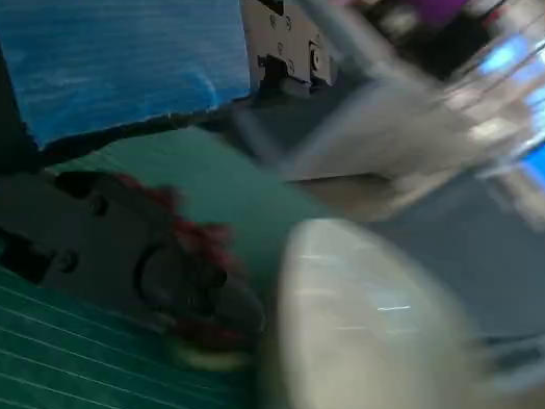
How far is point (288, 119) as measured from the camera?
2088 millimetres

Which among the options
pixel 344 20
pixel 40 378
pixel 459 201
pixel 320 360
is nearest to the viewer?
pixel 40 378

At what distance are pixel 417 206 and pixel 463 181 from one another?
0.143m

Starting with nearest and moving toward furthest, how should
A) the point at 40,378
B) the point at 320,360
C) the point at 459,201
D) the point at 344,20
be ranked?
the point at 40,378 < the point at 320,360 < the point at 459,201 < the point at 344,20

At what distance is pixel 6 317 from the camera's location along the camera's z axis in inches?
7.61

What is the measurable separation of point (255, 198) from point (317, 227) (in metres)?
0.101

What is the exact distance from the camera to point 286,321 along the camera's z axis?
251 mm

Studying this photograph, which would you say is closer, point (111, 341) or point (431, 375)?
point (111, 341)

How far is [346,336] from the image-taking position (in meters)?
0.357

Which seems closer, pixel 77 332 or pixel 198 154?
pixel 77 332

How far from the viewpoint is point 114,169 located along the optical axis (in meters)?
0.298

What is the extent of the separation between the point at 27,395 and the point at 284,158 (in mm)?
1980

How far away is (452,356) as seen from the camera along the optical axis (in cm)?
39.2

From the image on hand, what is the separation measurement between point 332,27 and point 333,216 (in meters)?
1.326

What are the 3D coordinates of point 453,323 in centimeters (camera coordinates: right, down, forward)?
(17.6, 11.5, 40.4)

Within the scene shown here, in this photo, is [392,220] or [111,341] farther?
[392,220]

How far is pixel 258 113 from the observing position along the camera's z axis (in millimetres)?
2190

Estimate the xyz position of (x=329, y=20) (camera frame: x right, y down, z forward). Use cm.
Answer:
(22.4, -72.9, 159.4)

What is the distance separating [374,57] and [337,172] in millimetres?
944

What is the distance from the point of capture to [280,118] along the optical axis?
2.117m

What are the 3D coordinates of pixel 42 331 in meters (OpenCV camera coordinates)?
(-0.115, 0.063, 0.200)

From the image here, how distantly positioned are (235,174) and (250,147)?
1846 millimetres

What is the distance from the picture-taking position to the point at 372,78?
1.765 meters
